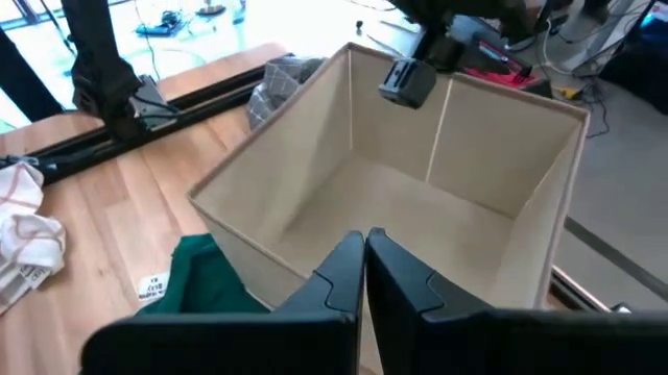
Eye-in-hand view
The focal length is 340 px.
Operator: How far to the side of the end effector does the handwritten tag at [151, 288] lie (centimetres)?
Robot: Left 25.9 centimetres
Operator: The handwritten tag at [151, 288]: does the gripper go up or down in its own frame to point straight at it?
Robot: Down
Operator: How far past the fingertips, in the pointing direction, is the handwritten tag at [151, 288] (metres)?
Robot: 0.283 metres
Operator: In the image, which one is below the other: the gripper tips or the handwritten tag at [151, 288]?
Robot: The handwritten tag at [151, 288]
